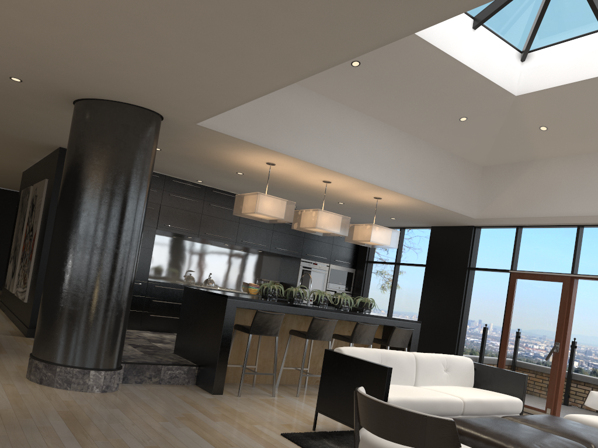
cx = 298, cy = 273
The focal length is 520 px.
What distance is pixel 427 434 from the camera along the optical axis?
2852 mm

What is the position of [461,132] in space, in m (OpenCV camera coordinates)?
(2.18, -1.90, 6.95)

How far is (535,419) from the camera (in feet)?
14.2

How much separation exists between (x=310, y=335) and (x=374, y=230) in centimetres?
187

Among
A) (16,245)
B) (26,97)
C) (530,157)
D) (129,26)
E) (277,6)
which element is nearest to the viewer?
(277,6)

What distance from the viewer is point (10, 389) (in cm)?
448

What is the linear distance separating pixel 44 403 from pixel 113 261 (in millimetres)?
1380

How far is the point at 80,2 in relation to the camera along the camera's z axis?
3.06 metres

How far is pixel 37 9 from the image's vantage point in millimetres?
3245

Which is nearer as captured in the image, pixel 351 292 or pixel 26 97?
pixel 26 97

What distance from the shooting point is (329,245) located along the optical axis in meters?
10.2

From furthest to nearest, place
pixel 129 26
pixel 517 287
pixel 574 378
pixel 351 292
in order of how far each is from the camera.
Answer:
pixel 351 292 > pixel 574 378 > pixel 517 287 > pixel 129 26

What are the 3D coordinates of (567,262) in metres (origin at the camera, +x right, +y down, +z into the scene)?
(3.79, -0.15, 7.27)

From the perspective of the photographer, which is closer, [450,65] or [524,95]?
[450,65]

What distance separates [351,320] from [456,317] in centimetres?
277

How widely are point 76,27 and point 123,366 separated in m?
3.25

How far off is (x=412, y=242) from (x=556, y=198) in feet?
10.2

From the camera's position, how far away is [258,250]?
9.52m

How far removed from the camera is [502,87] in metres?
5.99

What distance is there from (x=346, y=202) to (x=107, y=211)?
14.0 ft

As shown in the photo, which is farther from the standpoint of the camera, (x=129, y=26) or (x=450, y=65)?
(x=450, y=65)

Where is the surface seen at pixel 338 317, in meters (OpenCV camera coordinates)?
(0.49, 0.55, 6.42)

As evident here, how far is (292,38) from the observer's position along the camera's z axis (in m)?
3.11
